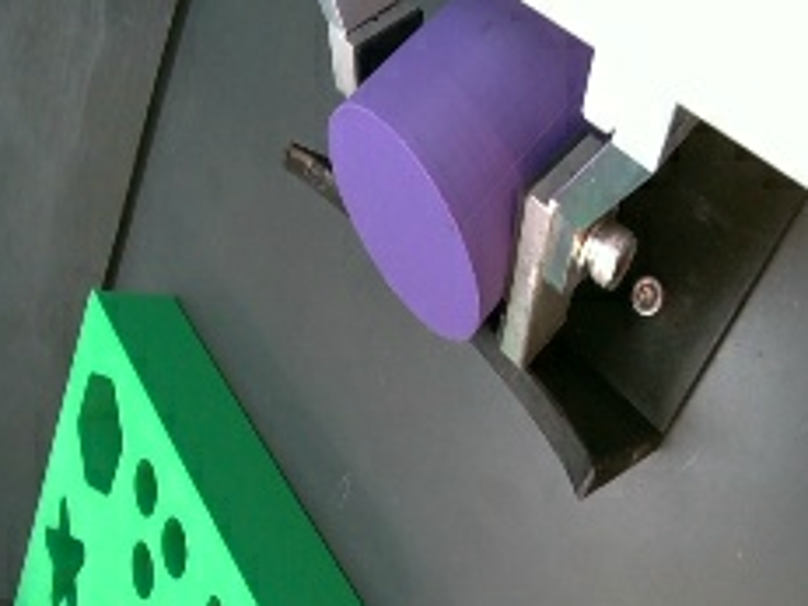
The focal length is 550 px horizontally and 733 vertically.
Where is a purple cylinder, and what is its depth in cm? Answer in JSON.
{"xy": [435, 155], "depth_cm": 11.5}
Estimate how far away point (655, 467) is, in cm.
18.1
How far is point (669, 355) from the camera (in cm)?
17.2
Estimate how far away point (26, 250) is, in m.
0.369
